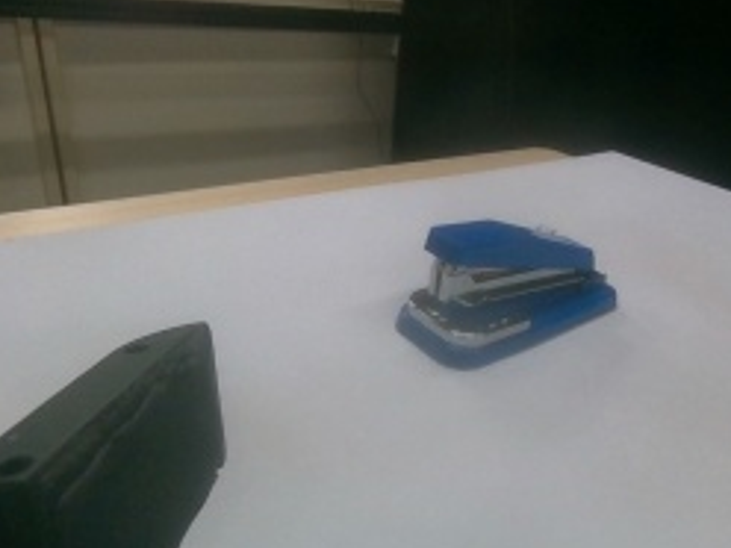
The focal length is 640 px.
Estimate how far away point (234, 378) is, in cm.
27.7
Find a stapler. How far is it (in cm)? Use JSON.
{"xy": [517, 287], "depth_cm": 33.4}
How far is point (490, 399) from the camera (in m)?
0.287
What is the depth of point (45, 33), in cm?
125.0
